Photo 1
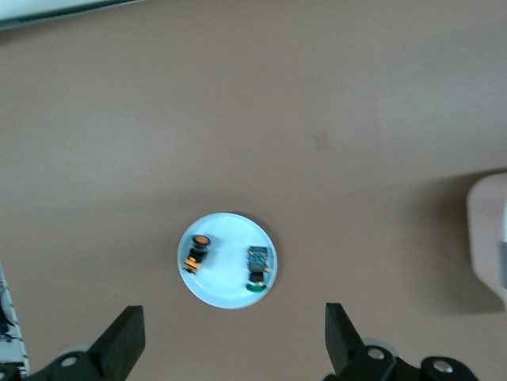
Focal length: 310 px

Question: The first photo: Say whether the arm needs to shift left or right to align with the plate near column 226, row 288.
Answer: left

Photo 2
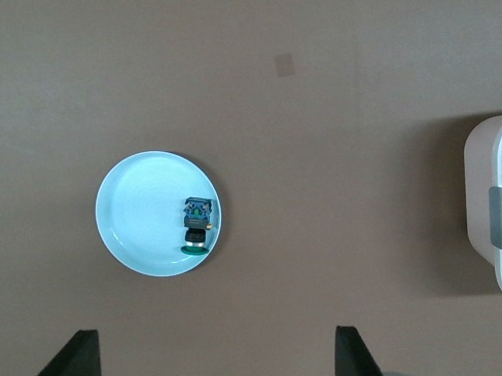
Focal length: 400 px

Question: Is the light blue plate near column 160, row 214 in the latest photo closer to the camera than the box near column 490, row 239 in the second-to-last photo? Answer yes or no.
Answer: No

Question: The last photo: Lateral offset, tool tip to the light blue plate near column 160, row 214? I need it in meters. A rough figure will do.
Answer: 0.11 left

